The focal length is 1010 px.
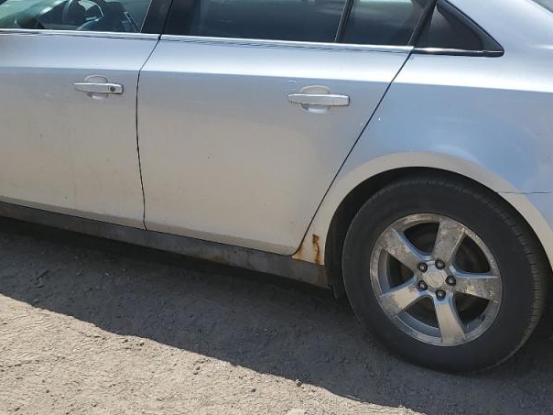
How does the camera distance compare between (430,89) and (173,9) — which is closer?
(430,89)

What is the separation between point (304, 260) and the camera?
396 cm

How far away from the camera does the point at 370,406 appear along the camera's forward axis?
3.57 m

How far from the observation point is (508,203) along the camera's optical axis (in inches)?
135

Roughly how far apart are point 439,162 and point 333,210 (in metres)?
0.50

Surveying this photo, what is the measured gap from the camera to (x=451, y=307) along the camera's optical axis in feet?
11.9

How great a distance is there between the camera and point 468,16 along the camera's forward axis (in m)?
3.55

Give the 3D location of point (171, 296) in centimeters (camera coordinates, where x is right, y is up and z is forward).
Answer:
(-46, -38, 446)

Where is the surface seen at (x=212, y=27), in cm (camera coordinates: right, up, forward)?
(-26, 73, 407)

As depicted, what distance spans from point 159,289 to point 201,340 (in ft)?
1.78

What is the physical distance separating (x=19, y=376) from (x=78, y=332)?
0.39 metres

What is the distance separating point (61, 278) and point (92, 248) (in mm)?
363

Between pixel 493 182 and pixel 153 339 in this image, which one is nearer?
pixel 493 182

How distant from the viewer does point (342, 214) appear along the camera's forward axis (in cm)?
384

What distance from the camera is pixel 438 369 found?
3731 millimetres

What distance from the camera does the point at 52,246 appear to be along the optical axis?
16.5ft

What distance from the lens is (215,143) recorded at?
3.97 metres

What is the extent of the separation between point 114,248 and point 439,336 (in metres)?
1.91

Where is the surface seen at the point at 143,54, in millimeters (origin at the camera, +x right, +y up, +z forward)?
(-547, 629, 4155)

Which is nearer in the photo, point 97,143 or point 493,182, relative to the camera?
point 493,182

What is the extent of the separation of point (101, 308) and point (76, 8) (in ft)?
4.38
